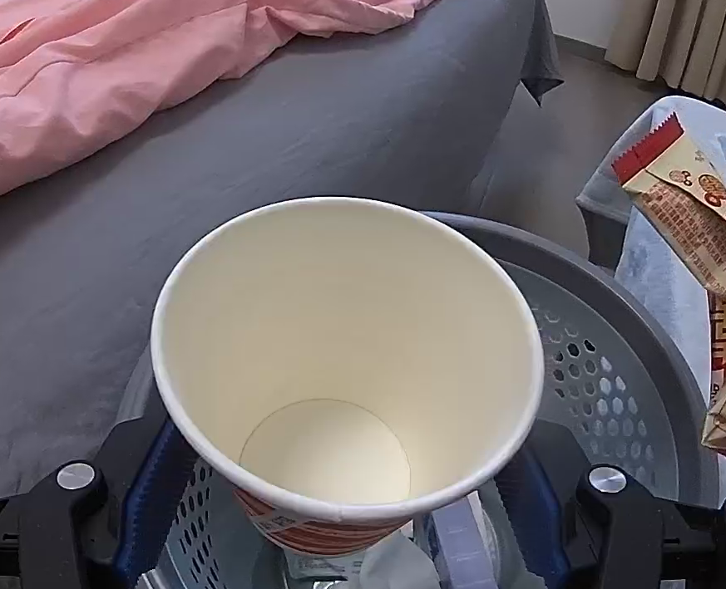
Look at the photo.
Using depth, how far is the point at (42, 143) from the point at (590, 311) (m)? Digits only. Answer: 0.316
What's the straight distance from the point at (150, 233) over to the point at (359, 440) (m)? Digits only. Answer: 0.184
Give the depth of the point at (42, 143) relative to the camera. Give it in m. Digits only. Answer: 0.234
